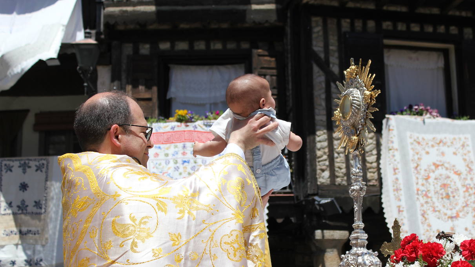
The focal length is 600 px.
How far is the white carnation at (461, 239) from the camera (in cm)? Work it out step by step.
Opposite edges: (455, 243), (466, 236)
True size ≈ 7.3 cm
Size in pixels = sqrt((466 - 455)^2 + (243 - 236)^2) = 13 px
Distance from the camera = focal length * true size / size in pixels = 600 * 7.3 / 13 = 336.9 cm
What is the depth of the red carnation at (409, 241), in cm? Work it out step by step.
Opposite edges: (400, 245), (418, 235)
True size ≈ 11.7 cm
Size in pixels = sqrt((418 - 400)^2 + (245 - 235)^2) = 21 px
Distance from the camera = focal length * true size / size in pixels = 600 * 11.7 / 21 = 334.3 cm
